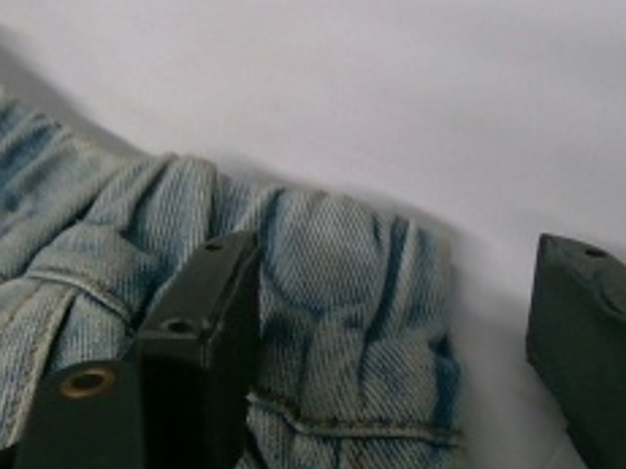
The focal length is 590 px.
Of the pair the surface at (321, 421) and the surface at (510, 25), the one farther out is the surface at (510, 25).
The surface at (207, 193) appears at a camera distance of 5.2 inches.
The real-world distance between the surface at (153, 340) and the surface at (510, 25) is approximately 4.4 inches.
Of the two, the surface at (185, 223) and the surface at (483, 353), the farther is the surface at (185, 223).
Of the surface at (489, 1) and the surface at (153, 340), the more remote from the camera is the surface at (489, 1).
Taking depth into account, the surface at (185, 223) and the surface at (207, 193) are 0.3 inches apart.
